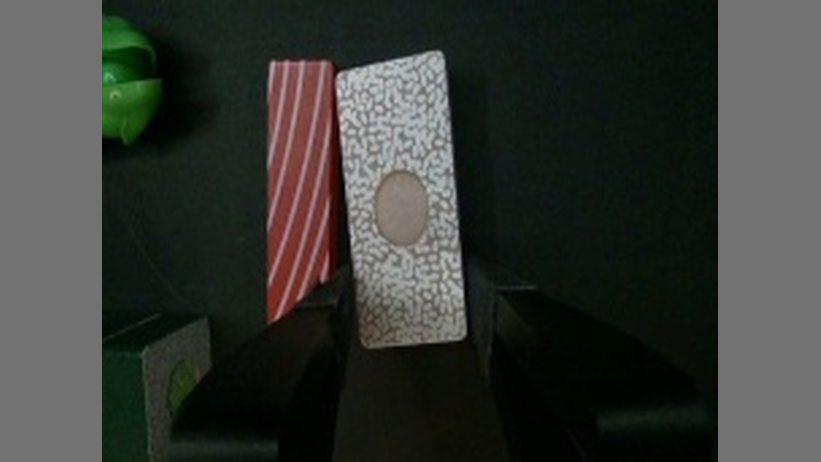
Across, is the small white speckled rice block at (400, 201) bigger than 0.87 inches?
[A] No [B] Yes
B
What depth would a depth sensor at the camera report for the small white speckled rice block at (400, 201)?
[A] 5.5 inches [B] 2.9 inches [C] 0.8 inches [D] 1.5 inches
A
